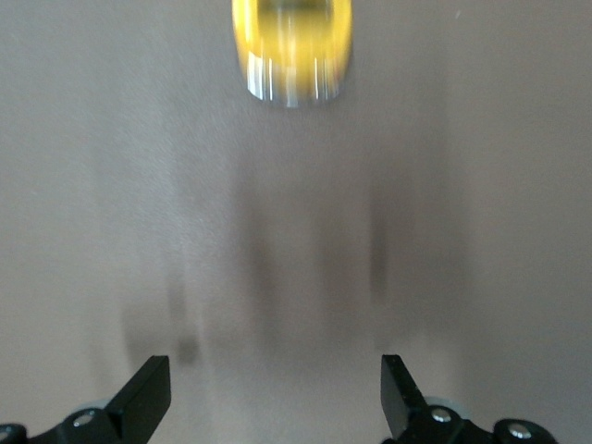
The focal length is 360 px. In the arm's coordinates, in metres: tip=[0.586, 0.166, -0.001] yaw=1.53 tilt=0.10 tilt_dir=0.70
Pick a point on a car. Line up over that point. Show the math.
Car: pixel (290, 51)
Where the gripper would land: (276, 361)
Gap right in the picture ≈ 0.010 m
Gap up in the picture ≈ 0.135 m
Picture right, in the arm's axes = (cos(yaw), sin(yaw)) = (cos(1.53), sin(1.53)) = (0.041, 0.999)
Picture up, in the arm's axes = (-sin(yaw), cos(yaw)) = (-0.999, 0.041)
Move = gap right × picture right + gap up × picture up = 0.010 × (0.041, 0.999) + 0.135 × (-0.999, 0.041) = (-0.134, 0.016) m
Target = tip + move = (0.586, 0.166) + (-0.134, 0.016) = (0.452, 0.182) m
Length of the move = √((-0.134)² + 0.016²) = 0.135 m
Lined up already (within 0.02 m)? 0.135 ≥ 0.02, so no
